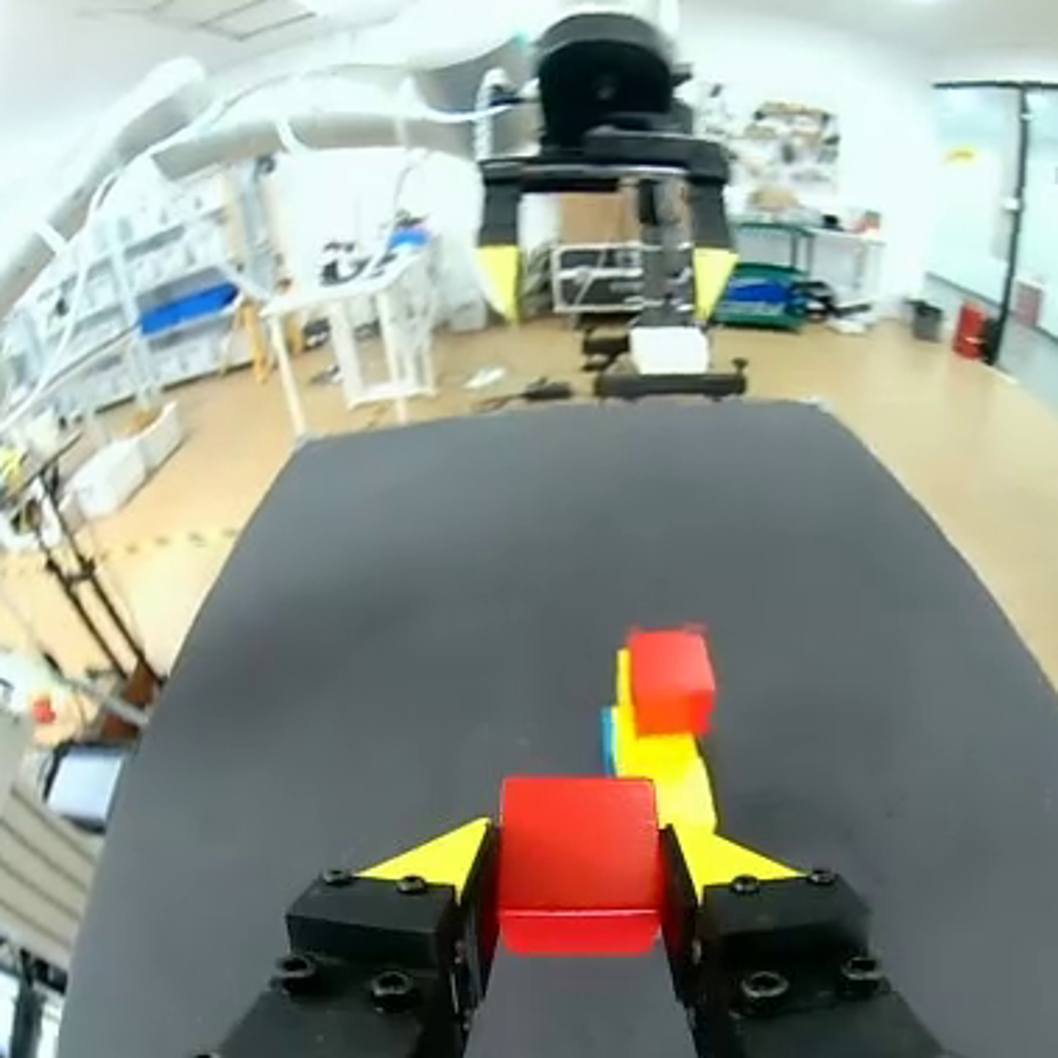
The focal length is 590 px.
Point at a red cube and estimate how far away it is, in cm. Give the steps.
Location: (668, 660)
Opposite edges: (671, 632), (671, 732)
Size in the image = 732 - 632 = 100 px
Physical size ≈ 4.0 cm
Distance = focal length × physical size / size in the image = 590 × 4.0 / 100 = 23.6 cm
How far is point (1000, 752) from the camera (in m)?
0.316
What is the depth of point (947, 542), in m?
0.482
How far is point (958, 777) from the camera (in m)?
0.306
